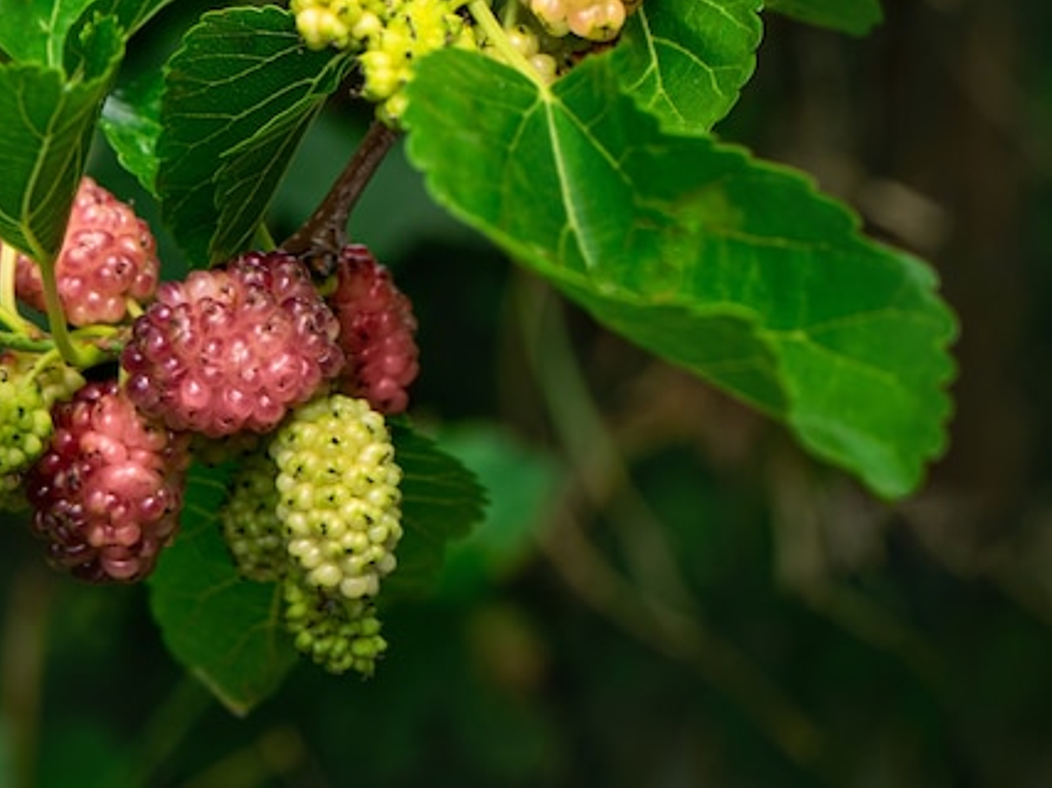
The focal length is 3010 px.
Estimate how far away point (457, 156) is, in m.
0.259
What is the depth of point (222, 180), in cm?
29.4
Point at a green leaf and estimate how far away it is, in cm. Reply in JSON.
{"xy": [698, 257], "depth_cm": 25.6}
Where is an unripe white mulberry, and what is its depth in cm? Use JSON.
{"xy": [338, 493], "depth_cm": 27.6}
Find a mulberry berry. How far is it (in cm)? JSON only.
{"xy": [232, 345], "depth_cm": 27.8}
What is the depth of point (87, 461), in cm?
28.8
